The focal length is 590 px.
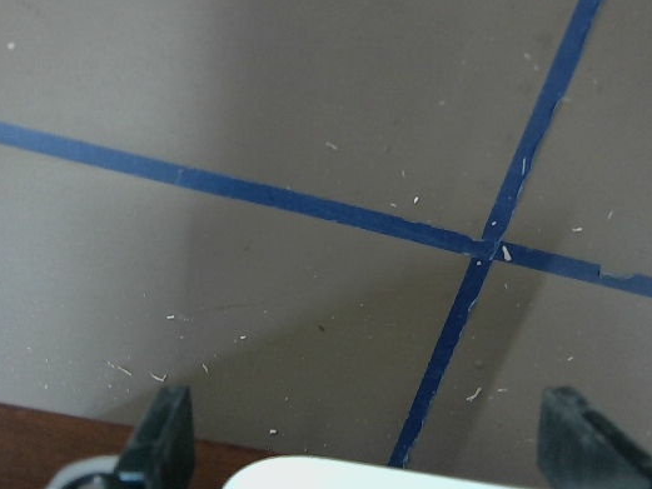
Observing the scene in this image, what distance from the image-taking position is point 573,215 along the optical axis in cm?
25.9

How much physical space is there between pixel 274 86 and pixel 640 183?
16.1 cm

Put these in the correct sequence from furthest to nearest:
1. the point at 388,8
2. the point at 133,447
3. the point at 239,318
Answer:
the point at 239,318 → the point at 388,8 → the point at 133,447

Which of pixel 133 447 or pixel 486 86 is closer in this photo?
pixel 133 447

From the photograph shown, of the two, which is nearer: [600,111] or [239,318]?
[600,111]

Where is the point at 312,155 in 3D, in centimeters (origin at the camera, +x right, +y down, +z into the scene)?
(-0.6, -3.8, 25.1)

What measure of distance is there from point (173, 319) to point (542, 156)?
0.19 meters

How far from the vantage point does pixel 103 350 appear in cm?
29.5

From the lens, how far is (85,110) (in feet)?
0.80

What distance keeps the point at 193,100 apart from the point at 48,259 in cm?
10.6

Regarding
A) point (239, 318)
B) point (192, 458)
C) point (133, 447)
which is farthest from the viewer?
point (239, 318)

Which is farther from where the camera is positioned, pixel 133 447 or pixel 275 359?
pixel 275 359

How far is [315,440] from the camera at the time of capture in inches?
12.45

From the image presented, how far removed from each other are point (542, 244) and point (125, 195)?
0.618 ft

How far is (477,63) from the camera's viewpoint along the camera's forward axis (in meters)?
0.23

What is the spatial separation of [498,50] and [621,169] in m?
0.07

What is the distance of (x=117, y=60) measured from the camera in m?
0.24

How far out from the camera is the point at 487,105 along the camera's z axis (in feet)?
0.79

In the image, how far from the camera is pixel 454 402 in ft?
1.00

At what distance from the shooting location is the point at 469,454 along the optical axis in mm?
318

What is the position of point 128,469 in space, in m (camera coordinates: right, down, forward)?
(-0.037, 0.042, 0.108)

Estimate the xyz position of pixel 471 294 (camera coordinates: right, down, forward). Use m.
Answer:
(0.069, 0.024, 0.277)

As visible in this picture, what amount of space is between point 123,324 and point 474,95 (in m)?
0.20
